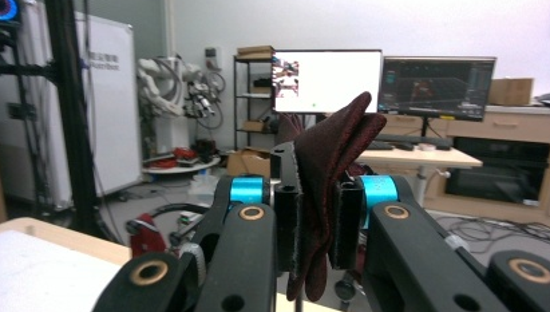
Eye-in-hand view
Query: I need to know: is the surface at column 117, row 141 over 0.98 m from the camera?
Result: Yes.
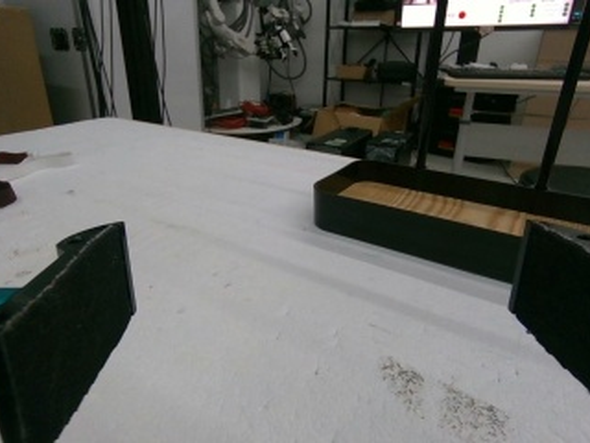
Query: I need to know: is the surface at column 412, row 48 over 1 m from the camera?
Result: Yes.
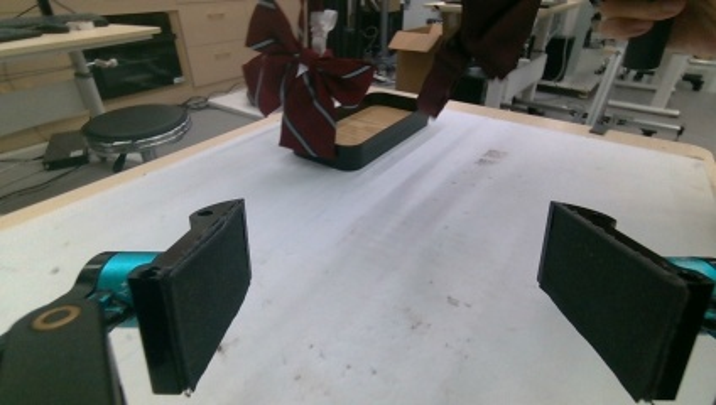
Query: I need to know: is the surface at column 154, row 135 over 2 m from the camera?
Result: No.
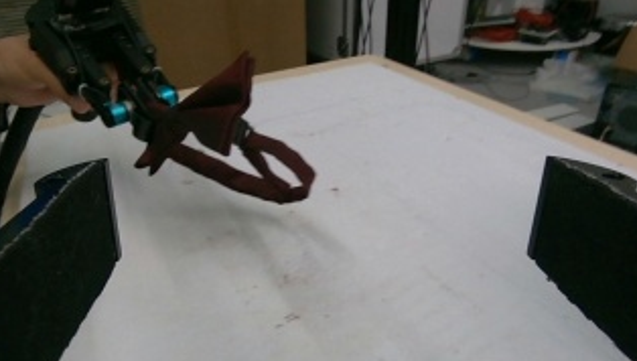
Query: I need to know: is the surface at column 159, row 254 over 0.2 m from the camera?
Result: Yes.
